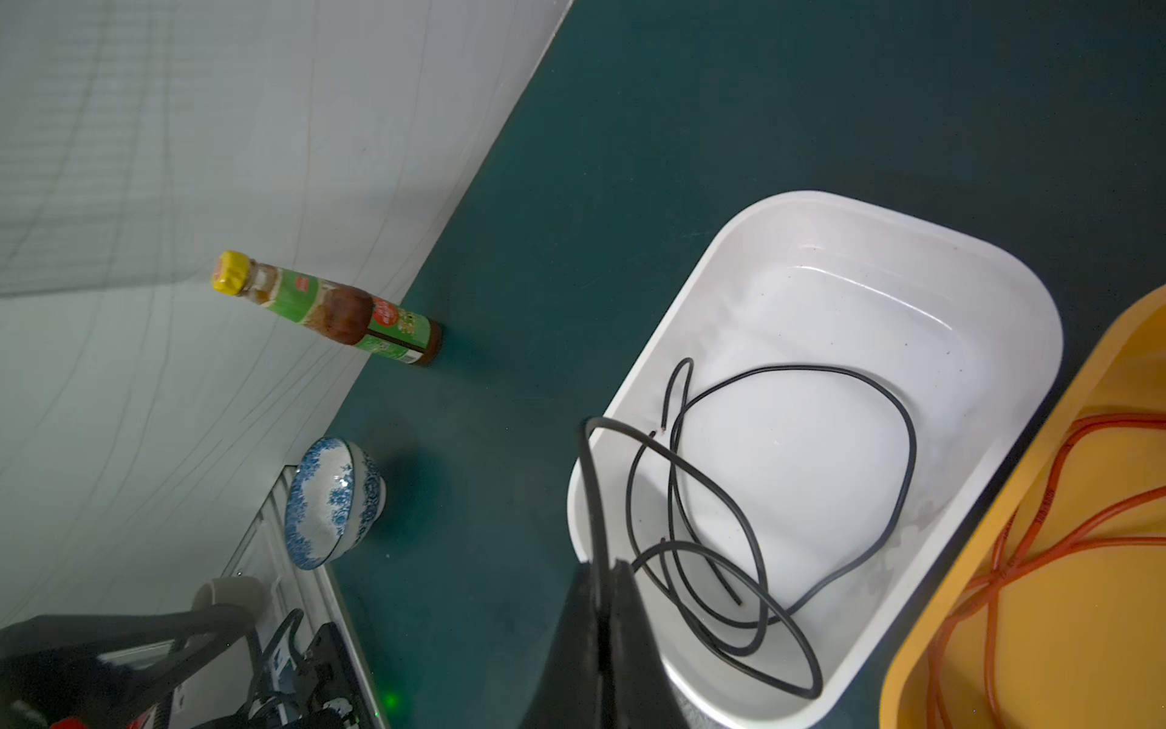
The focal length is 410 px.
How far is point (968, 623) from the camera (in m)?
0.20
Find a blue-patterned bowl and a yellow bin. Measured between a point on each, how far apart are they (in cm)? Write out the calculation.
Blue-patterned bowl: pixel (337, 487), depth ≈ 45.7 cm
Yellow bin: pixel (1078, 664), depth ≈ 18.1 cm
Offset across the image ≈ 50.9 cm
Depth offset = 45.7 − 18.1 = 27.6 cm
Straight-line distance = √(offset across the image² + depth offset²) = √(50.9² + 27.6²) = 57.9 cm
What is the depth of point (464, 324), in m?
0.45
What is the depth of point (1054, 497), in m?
0.20
